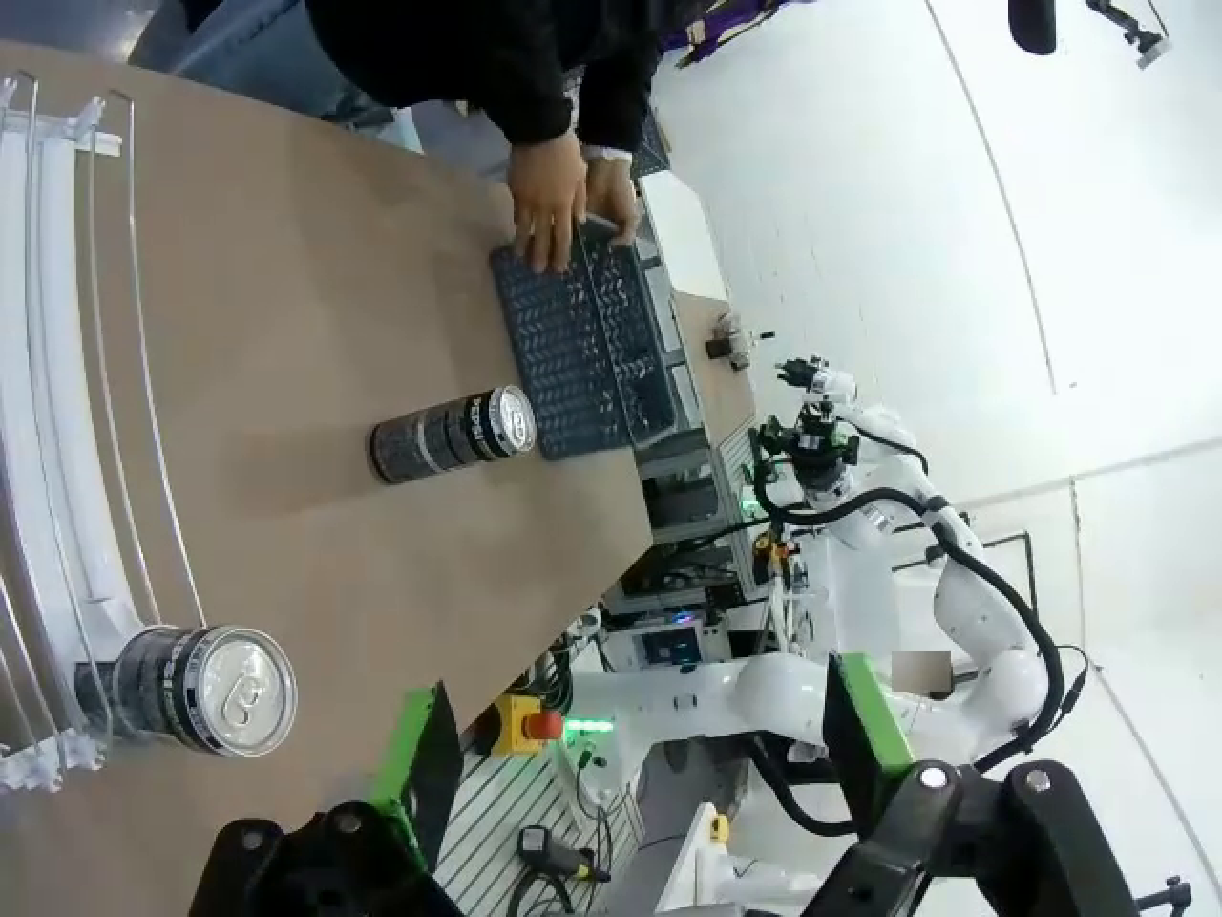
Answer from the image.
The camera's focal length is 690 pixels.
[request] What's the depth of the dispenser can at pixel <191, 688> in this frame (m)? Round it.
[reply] approx. 0.23 m
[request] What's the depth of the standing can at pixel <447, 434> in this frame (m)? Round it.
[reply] approx. 0.54 m
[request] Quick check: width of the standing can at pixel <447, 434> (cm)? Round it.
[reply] approx. 5 cm
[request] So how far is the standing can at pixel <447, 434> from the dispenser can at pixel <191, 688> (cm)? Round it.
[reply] approx. 34 cm
